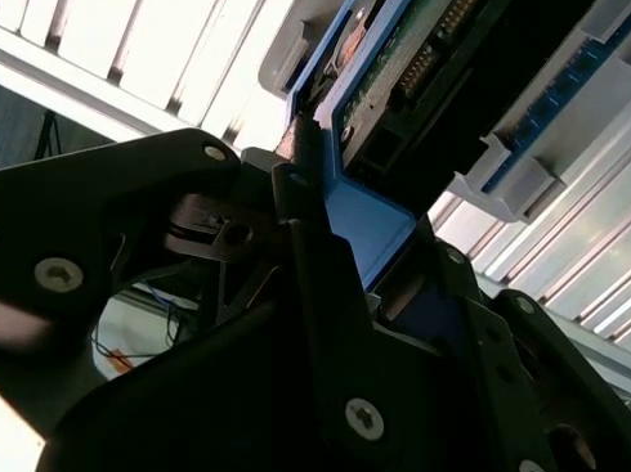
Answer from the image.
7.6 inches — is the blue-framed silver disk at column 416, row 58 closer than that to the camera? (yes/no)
yes
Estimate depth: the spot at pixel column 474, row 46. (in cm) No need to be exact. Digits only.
11
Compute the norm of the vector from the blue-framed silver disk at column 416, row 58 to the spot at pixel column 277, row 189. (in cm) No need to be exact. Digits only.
4
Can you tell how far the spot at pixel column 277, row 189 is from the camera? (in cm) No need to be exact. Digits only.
11
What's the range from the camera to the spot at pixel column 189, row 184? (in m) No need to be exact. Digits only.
0.10
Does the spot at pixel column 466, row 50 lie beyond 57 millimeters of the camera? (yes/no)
yes
